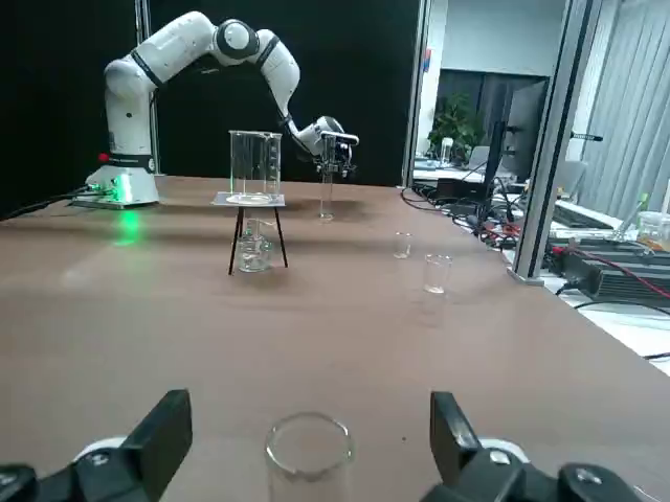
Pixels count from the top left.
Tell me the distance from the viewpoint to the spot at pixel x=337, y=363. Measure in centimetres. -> 47.7 cm
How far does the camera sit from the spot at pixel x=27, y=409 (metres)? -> 0.371 m
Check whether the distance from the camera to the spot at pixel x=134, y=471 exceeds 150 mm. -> nope
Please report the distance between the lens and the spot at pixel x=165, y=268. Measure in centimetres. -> 73.6 cm
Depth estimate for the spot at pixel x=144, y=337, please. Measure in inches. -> 19.8 in
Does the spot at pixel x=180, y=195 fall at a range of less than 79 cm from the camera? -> nope
